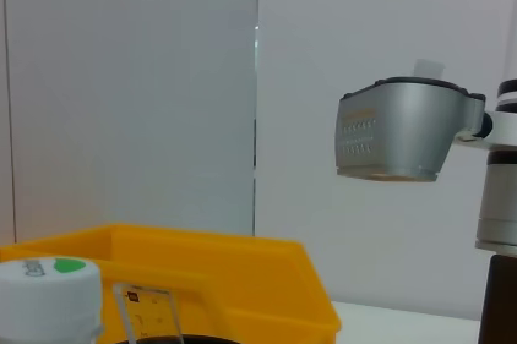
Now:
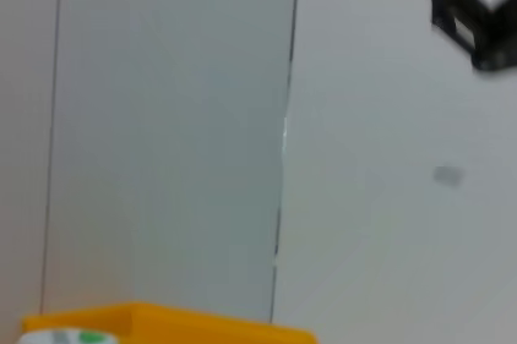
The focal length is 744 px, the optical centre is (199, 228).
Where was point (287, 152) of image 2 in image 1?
[259, 57]
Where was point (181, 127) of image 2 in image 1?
[147, 36]
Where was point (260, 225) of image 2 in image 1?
[237, 136]
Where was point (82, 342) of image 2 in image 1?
[58, 271]
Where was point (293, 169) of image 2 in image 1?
[267, 75]
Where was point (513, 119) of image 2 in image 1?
[493, 3]
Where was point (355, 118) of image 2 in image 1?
[329, 14]
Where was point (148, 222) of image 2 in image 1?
[121, 140]
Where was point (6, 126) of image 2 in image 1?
out of view
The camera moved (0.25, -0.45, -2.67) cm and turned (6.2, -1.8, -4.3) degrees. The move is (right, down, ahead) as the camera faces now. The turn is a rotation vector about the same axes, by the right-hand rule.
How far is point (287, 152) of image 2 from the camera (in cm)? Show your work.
Match in image 1: (259, 57)
Lens distortion: small
With the camera's turn undone = (259, 57) rotated by (-6.2, 1.8, 4.3) degrees = (291, 145)
Disparity in y = 145 − 152 = -7 px, too small to triangulate
Estimated depth ≈ 92.8 cm
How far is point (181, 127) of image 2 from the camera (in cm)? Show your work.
Match in image 1: (147, 36)
Lens distortion: small
With the camera's turn undone = (147, 36) rotated by (-6.2, 1.8, 4.3) degrees = (183, 118)
Disparity in y = 118 − 127 = -9 px, too small to triangulate
Estimated depth ≈ 73.9 cm
